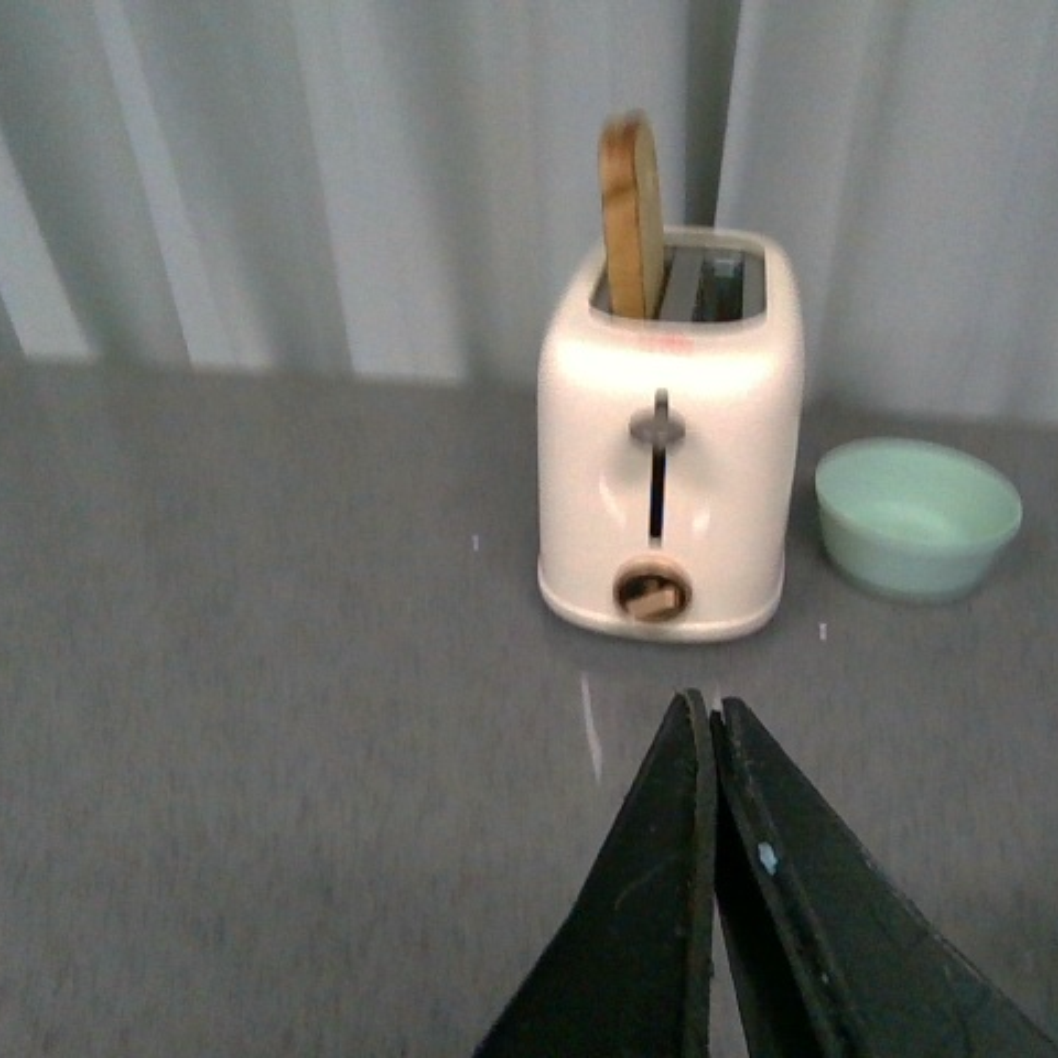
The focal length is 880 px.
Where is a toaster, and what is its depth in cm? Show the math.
Position in the image: (671, 413)
Edges: (538, 434), (796, 434)
Apparent size = 796 - 538 = 258 px
Real size: about 12.0 cm
Distance from the camera = focal length * real size / apparent size = 880 * 12.0 / 258 = 40.9 cm
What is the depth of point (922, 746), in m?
0.411
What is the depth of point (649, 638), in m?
0.460
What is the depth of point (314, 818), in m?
0.369
